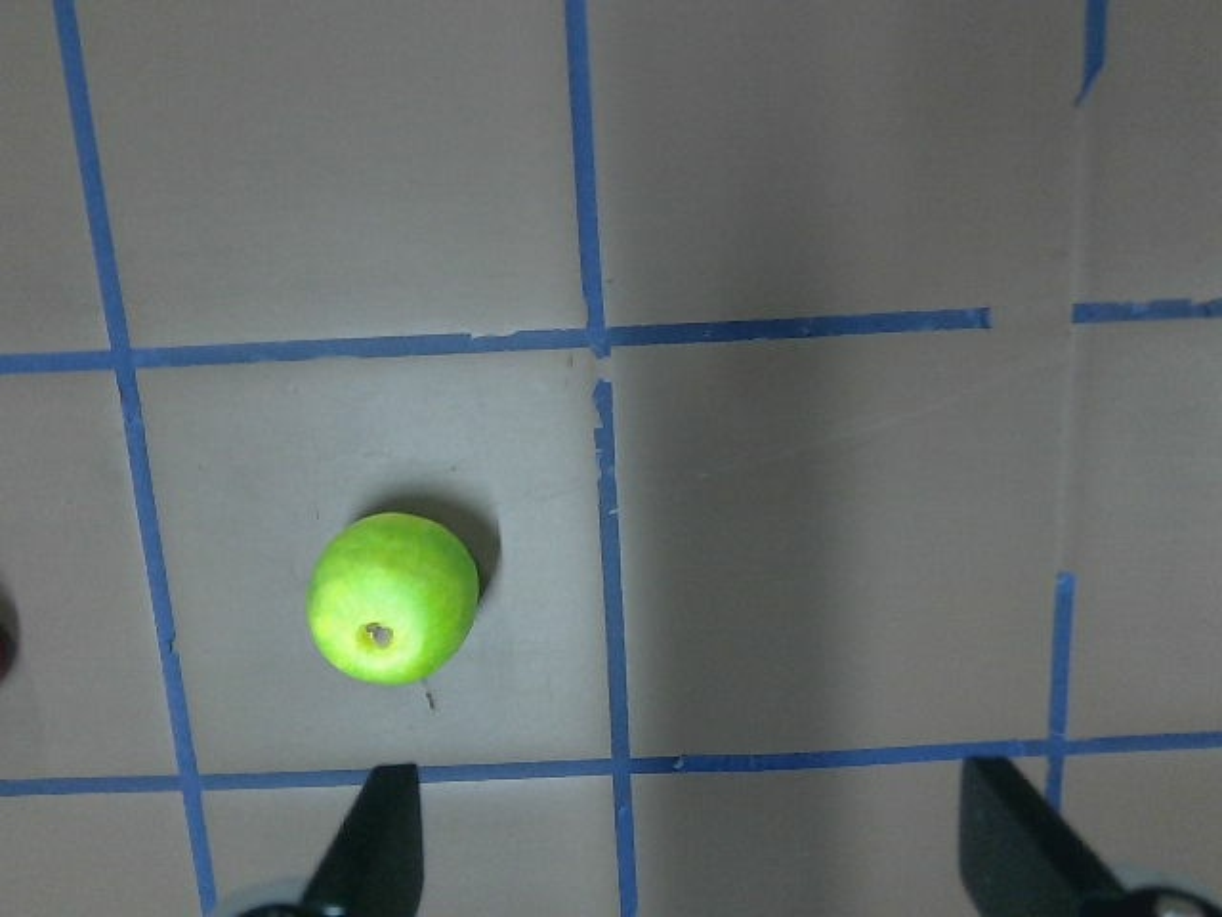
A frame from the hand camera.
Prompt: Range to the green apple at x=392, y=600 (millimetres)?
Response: 399 mm

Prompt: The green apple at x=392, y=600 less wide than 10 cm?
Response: Yes

